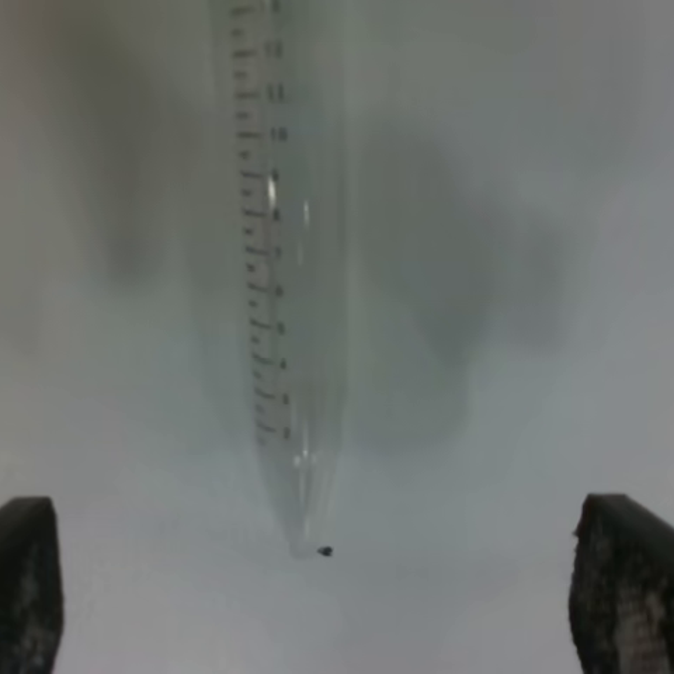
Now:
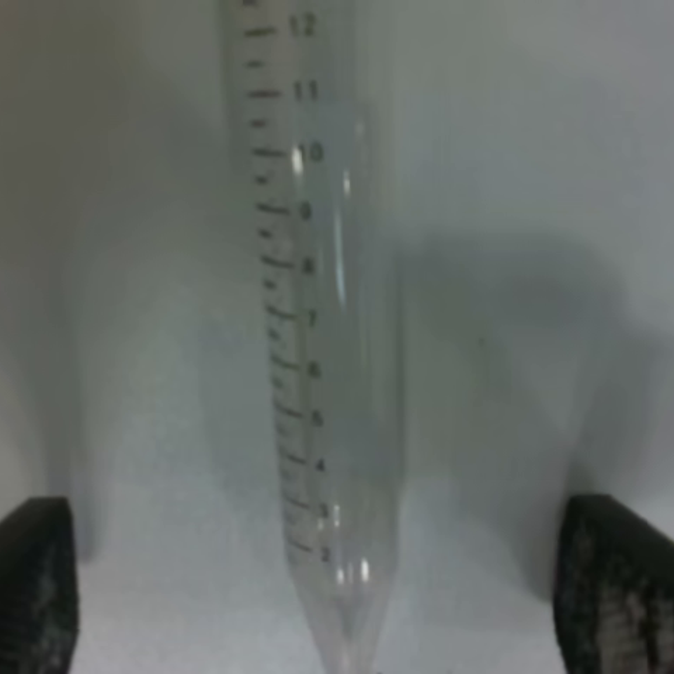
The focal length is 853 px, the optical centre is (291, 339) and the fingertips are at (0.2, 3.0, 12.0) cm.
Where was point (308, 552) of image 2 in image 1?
[273, 433]
